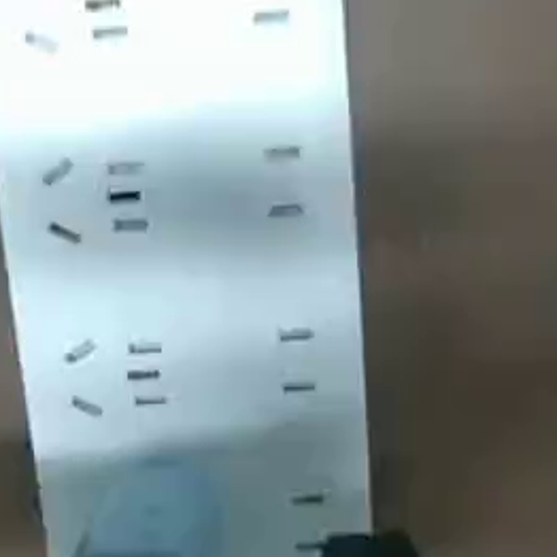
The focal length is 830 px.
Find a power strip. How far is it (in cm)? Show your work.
Position in the image: (156, 137)
Edge pixels: (7, 268), (357, 246)
Size in pixels = sqrt((357 - 7)^2 + (268 - 246)^2) = 351 px
Actual size: about 8.0 cm
Depth = focal length * actual size / size in pixels = 830 * 8.0 / 351 = 18.9 cm
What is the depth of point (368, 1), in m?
0.196
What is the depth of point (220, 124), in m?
0.182
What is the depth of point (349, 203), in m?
0.186
